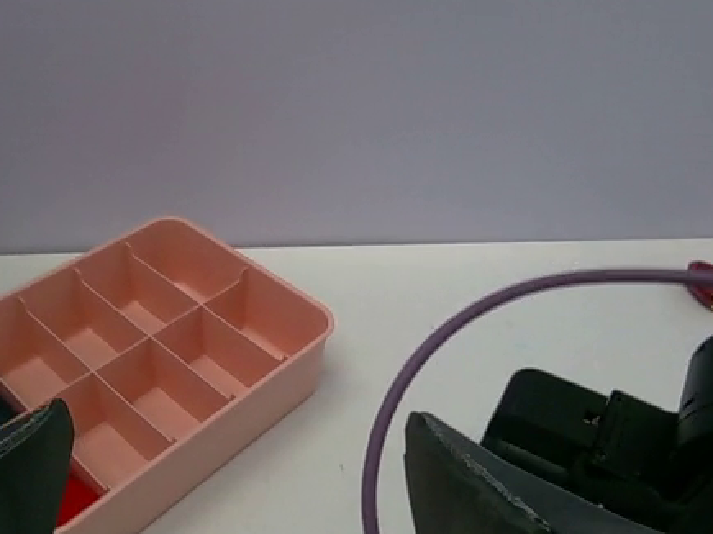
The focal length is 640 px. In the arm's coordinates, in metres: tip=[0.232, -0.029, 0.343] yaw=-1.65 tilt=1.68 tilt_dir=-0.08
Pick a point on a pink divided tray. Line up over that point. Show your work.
Pink divided tray: at (217, 449)
Going straight down, the gripper lands: below the image
Error right in the image ≈ -0.025 m
Error up in the image ≈ 0.217 m
Image right, in the arm's axes = (cos(yaw), sin(yaw)) = (cos(-1.65), sin(-1.65)) = (-0.079, -0.997)
Image up, in the arm's axes = (-sin(yaw), cos(yaw)) = (0.997, -0.079)
Move = error right · image right + error up · image up = -0.025 · (-0.079, -0.997) + 0.217 · (0.997, -0.079) = (0.218, 0.008) m
Target = tip + move = (0.232, -0.029) + (0.218, 0.008) = (0.450, -0.021) m
Length of the move = √(0.218² + 0.008²) = 0.218 m
Lined up before moving (within 0.02 m)? 0.218 ≥ 0.02, so no
